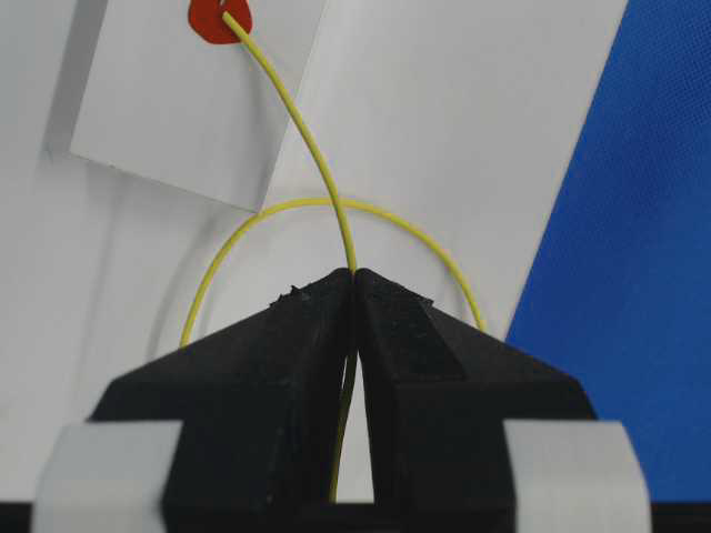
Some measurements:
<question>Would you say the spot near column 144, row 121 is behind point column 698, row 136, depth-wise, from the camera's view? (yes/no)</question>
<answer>no</answer>
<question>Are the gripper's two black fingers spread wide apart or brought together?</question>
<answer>The two black fingers are brought together at their tips.</answer>
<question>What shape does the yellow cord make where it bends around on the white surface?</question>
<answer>A rounded arch</answer>
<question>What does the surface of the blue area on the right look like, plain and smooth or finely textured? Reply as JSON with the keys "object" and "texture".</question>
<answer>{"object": "blue area", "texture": "finely textured"}</answer>
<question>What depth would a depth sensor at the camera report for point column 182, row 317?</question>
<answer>roughly 218 millimeters</answer>
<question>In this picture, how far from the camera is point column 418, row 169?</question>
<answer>roughly 217 millimeters</answer>
